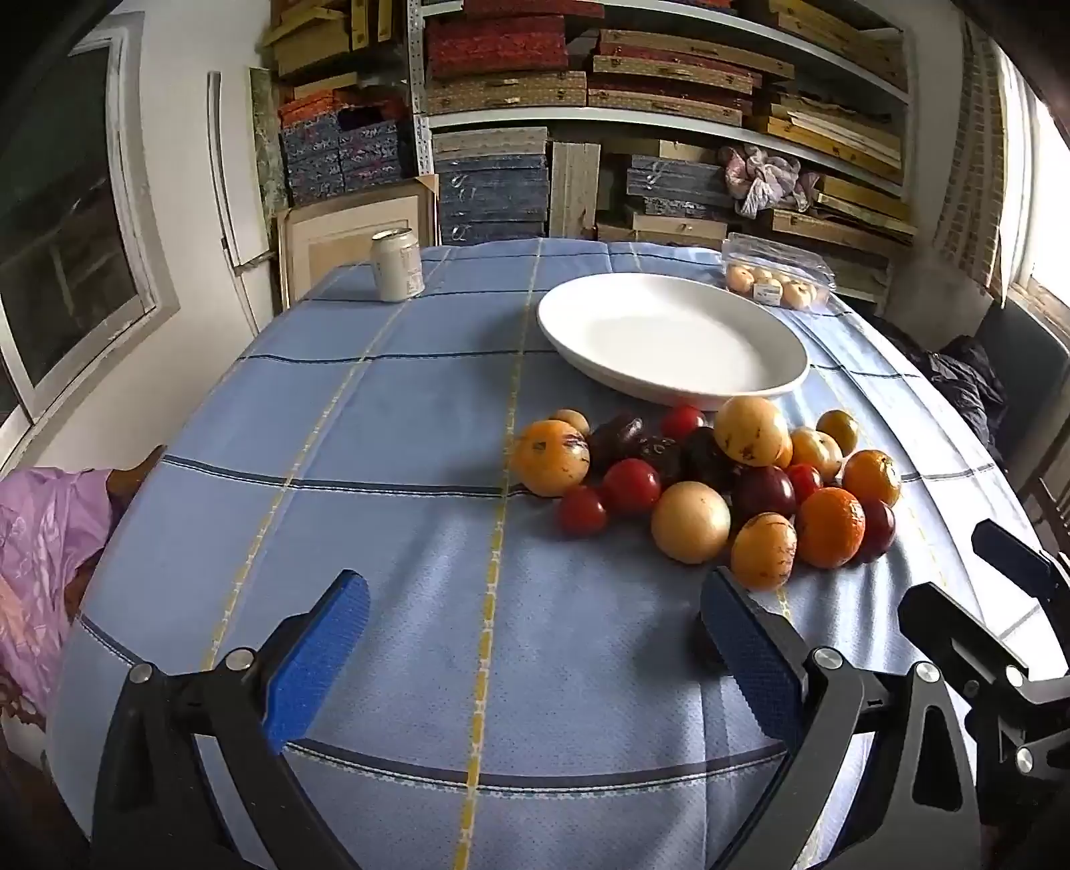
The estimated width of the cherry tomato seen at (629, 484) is 1.2in.
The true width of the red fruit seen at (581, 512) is 1.0in.
